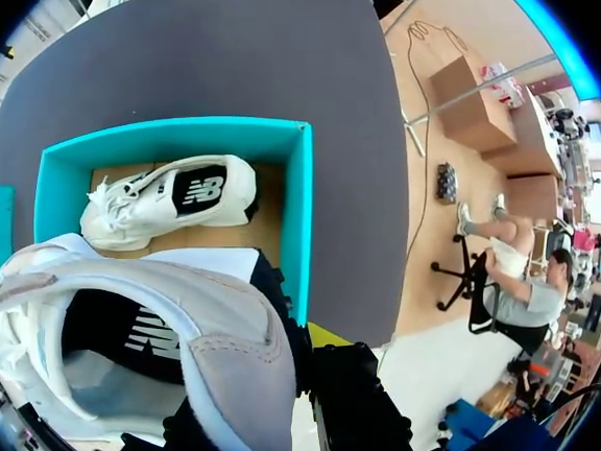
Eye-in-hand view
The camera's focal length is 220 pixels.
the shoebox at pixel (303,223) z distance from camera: 20 cm.
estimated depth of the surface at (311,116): 35 cm.
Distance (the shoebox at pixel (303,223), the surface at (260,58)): 35 cm.
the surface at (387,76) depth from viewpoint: 38 cm.
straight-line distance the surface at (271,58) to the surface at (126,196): 35 cm.
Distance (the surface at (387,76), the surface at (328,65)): 14 cm.
